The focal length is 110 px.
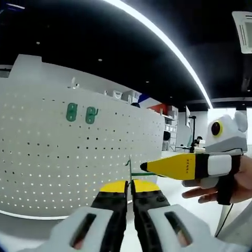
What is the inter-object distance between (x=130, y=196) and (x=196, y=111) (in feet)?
19.809

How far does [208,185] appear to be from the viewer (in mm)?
87

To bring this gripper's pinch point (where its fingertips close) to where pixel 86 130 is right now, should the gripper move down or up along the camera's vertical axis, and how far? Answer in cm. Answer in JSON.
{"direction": "up", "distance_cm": 4.2}

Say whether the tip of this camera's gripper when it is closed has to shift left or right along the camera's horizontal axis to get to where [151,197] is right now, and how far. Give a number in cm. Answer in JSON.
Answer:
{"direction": "right", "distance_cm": 1.9}

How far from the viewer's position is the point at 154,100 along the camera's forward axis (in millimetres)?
4489

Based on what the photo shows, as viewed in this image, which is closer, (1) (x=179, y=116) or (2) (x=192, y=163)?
(2) (x=192, y=163)

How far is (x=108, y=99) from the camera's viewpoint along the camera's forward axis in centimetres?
30.6

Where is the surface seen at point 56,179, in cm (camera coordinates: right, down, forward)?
(-17.4, 13.2, 21.3)

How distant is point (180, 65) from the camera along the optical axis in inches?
91.06

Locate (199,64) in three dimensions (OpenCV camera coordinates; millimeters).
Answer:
(1900, -1611, 2103)

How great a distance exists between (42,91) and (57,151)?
0.472ft

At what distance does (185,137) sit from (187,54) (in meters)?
3.776

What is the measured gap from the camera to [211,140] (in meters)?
0.144

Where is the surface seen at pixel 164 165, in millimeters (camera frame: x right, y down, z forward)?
(36, 37, 95)

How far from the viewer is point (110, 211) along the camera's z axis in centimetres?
5.1

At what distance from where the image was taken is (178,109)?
16.528 ft

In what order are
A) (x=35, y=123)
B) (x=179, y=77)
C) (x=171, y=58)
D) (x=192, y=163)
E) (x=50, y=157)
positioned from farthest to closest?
(x=179, y=77)
(x=171, y=58)
(x=50, y=157)
(x=35, y=123)
(x=192, y=163)

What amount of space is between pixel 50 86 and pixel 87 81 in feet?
9.434

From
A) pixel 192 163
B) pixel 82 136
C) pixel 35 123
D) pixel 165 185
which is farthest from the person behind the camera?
pixel 165 185

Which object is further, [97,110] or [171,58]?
[171,58]

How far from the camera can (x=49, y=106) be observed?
0.679 feet

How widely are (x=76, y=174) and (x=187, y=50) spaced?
109.88 inches

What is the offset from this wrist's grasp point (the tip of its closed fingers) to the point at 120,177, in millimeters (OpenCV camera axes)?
(-18, 118, 215)

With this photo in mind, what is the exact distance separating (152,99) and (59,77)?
353.2 centimetres

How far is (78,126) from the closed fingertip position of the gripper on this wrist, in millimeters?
182

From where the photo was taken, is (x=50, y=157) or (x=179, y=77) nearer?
(x=50, y=157)

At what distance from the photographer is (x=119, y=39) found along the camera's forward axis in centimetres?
170.9
